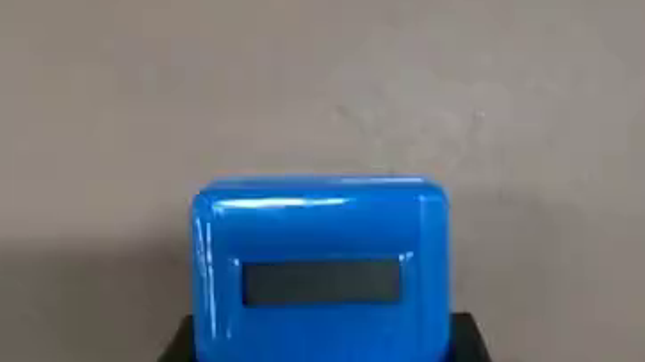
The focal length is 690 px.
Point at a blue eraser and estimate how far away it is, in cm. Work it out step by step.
Position in the image: (318, 282)
Endpoints: (196, 349), (448, 349)
Apparent size = 448 - 196 = 252 px
True size: about 4.8 cm
Distance = focal length * true size / apparent size = 690 * 4.8 / 252 = 13.1 cm
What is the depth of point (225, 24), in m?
0.20
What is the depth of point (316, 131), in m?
0.19
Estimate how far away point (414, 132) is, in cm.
19.3
